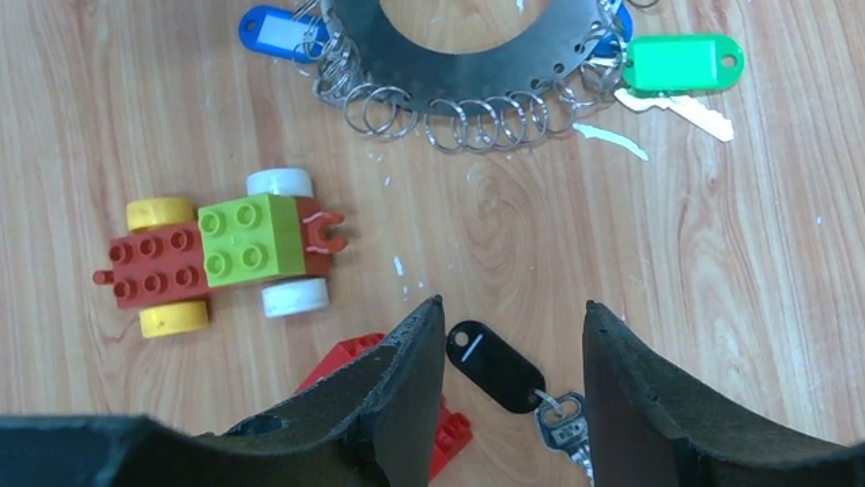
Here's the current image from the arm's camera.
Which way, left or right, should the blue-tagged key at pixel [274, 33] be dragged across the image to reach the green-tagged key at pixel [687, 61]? right
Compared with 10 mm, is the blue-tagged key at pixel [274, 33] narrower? no
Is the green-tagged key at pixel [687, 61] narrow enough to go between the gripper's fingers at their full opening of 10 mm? no
